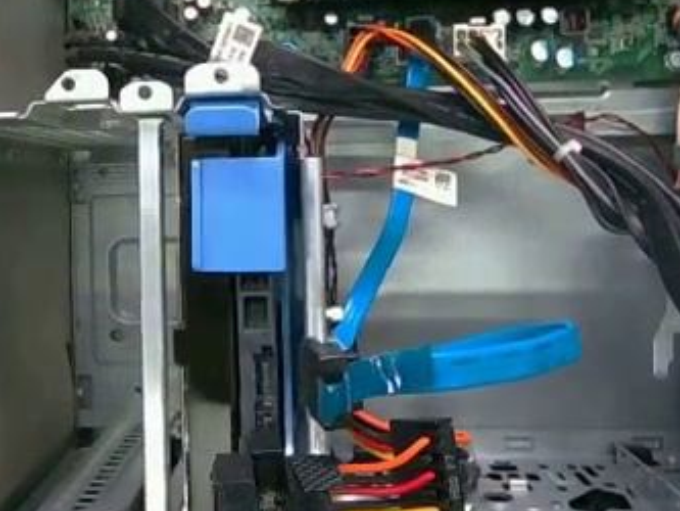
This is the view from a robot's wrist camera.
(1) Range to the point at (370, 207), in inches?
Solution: Looks like 13.5 inches.
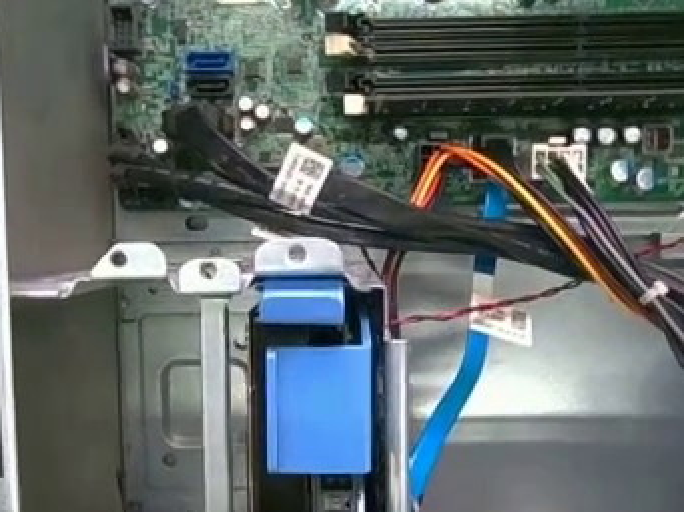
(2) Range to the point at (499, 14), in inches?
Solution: Looks like 11.6 inches.
